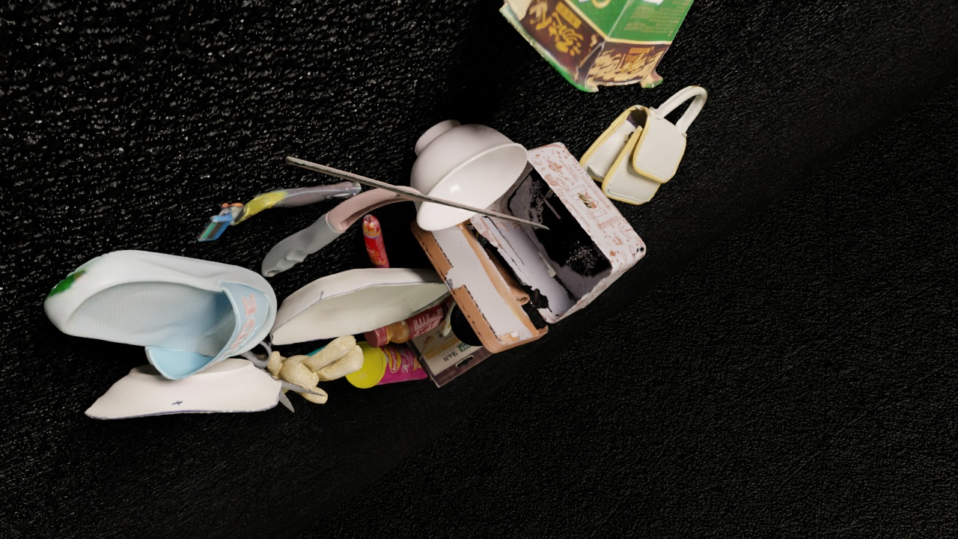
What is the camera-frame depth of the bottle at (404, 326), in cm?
99.5
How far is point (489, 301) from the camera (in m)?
0.984
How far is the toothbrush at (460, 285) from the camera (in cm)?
95.4
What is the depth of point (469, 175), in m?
0.596
